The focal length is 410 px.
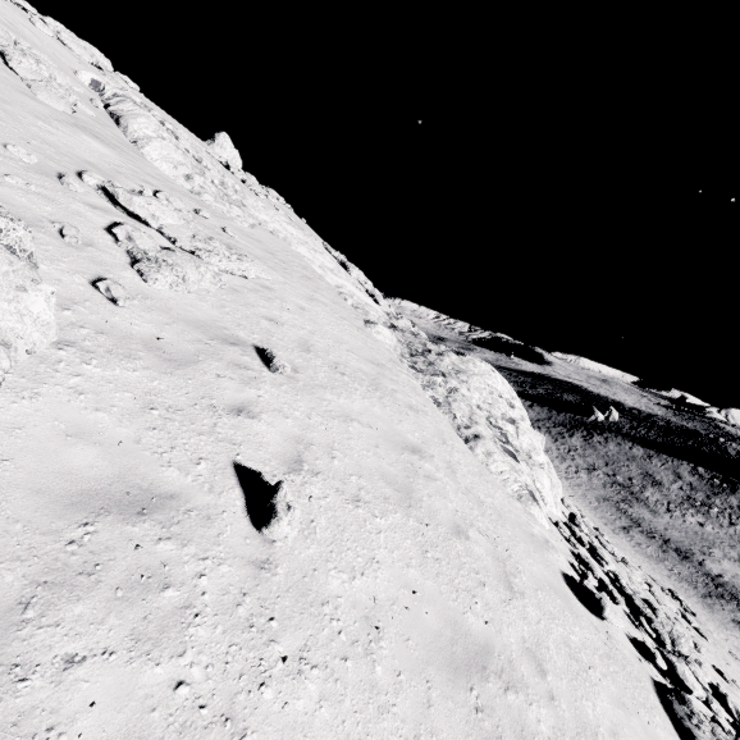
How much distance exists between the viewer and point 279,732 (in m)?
2.98

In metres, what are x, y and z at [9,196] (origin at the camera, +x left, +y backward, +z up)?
(6.07, -6.69, 2.91)

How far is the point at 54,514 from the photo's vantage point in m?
3.20

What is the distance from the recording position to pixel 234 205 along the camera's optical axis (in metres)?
16.9

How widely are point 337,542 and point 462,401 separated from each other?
1026 cm

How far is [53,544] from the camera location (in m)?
3.02

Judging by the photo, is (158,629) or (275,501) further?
(275,501)

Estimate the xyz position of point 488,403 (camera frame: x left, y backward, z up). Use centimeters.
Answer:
(-450, -1584, -131)

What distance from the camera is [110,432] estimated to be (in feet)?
13.8

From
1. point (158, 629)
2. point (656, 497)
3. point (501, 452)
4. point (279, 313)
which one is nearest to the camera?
point (158, 629)

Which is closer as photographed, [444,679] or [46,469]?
[46,469]

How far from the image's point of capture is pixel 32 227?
6.39 m

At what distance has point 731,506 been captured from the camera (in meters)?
53.5

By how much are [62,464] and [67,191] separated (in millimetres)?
7400

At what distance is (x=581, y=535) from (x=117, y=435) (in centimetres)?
1499

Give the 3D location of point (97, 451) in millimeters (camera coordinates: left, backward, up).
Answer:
(2675, -3920, -800)

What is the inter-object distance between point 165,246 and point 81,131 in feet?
21.0

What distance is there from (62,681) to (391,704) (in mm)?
2705

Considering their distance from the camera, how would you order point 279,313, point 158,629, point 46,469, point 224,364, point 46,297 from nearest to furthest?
point 158,629
point 46,469
point 46,297
point 224,364
point 279,313

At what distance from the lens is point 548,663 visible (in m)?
5.92

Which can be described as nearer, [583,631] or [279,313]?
[583,631]

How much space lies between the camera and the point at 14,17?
668 inches

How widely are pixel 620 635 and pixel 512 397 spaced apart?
9986 mm
